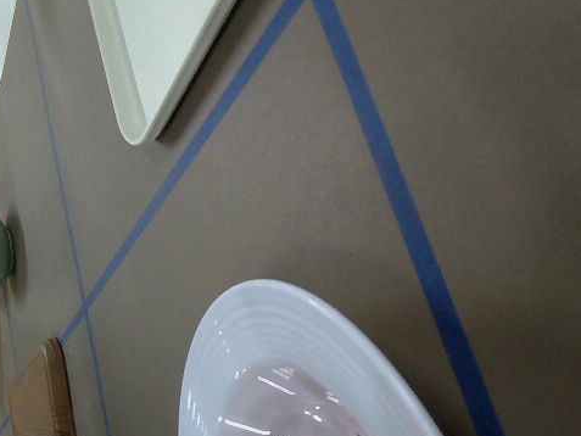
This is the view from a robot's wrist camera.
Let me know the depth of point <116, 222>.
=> ~44.1 cm
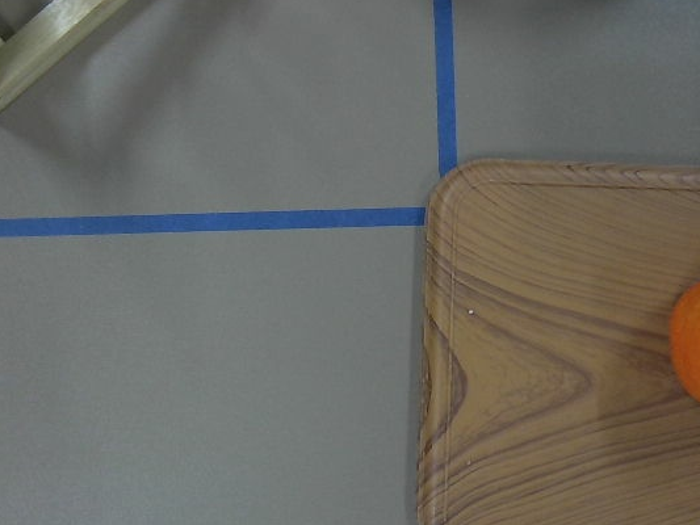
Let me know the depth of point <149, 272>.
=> ~33.6 cm
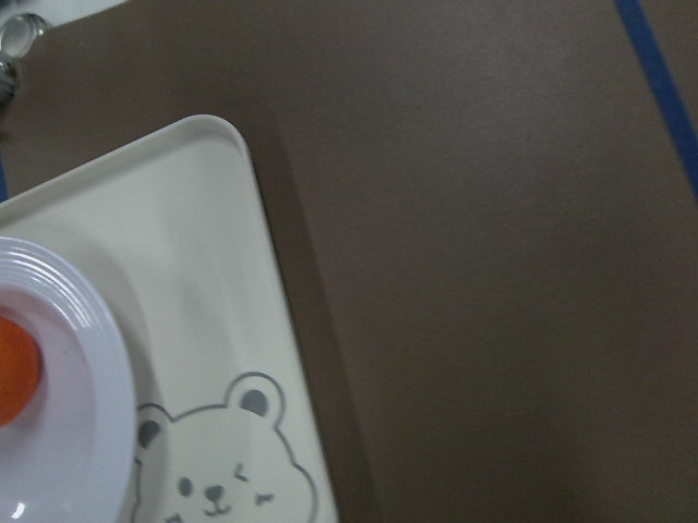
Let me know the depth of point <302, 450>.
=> ~26.6 cm
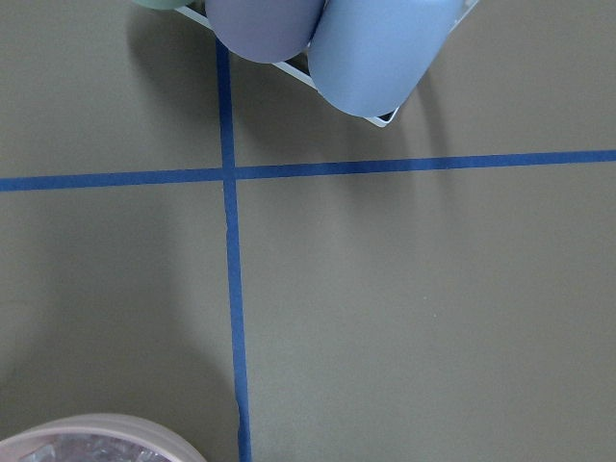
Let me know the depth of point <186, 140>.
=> ~35.3 cm
